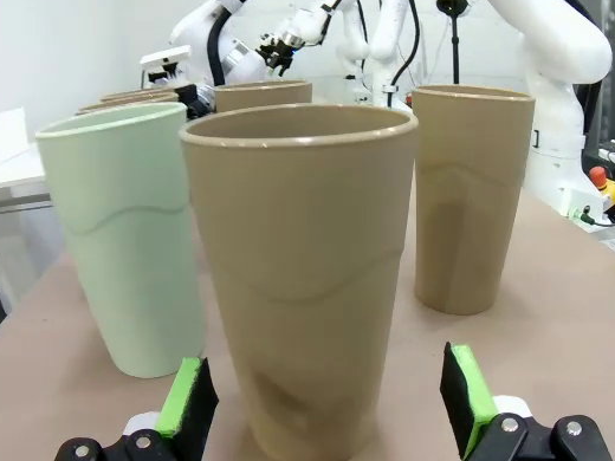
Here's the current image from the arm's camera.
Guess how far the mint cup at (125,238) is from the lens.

Looks like 20.7cm.

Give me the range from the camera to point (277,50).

178.5cm from the camera.

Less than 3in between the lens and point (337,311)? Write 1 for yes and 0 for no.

0

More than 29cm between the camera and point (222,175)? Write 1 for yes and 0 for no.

0

